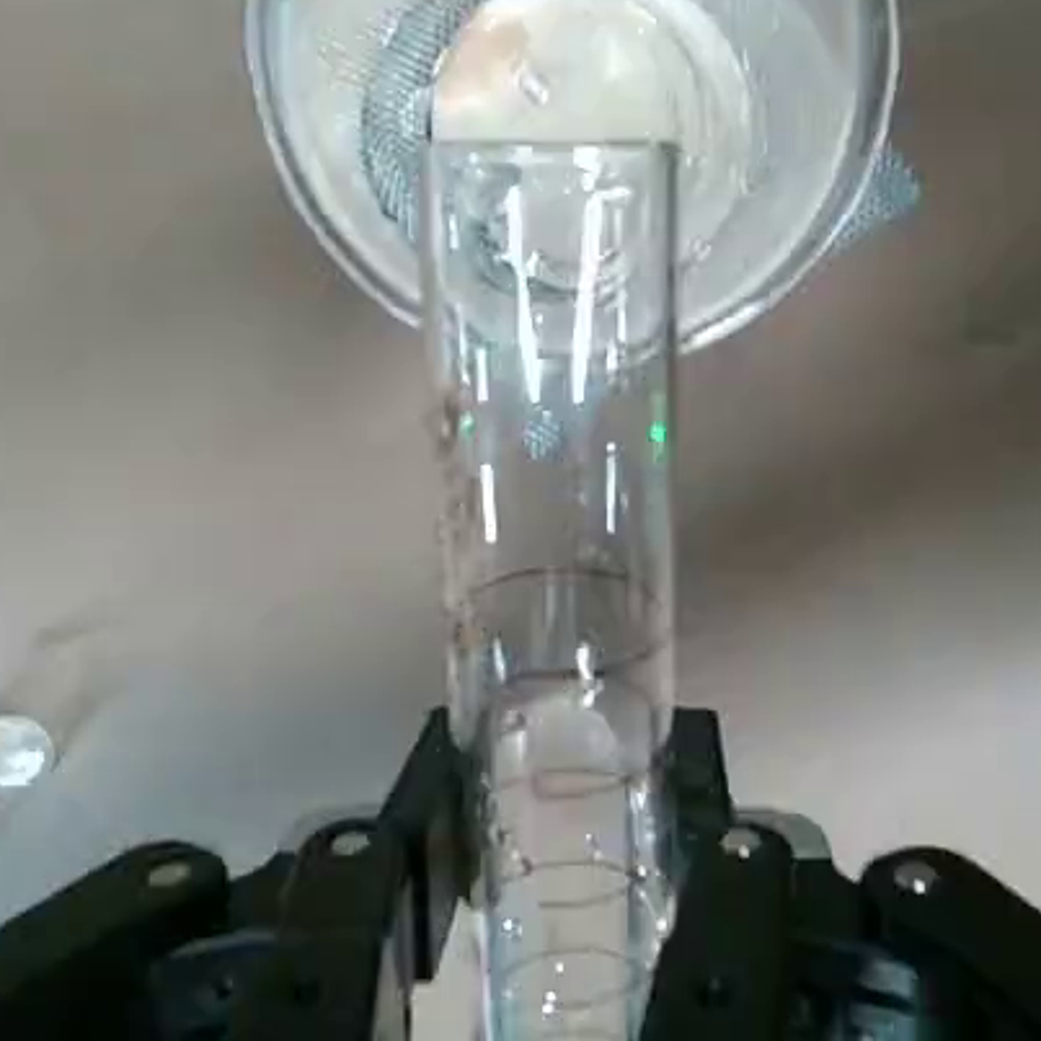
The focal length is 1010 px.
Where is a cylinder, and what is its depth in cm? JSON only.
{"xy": [546, 574], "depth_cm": 13.1}
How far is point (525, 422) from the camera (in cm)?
12.6
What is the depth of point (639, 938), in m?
0.143
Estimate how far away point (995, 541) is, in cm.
42.5
